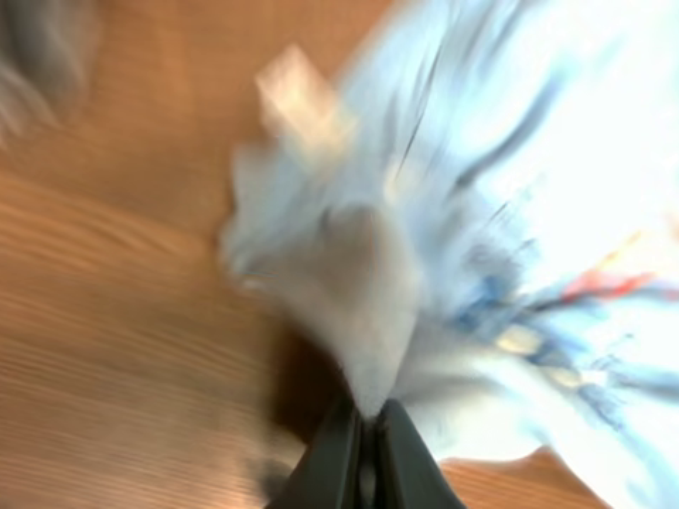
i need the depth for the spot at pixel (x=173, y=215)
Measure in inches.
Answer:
9.8
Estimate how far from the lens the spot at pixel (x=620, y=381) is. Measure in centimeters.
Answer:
27.6
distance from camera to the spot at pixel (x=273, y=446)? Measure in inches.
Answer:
10.4
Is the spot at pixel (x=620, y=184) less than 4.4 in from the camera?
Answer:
no
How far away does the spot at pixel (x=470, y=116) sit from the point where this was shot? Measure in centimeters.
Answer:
25.4
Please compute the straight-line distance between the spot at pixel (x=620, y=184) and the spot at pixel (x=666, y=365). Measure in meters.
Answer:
0.121
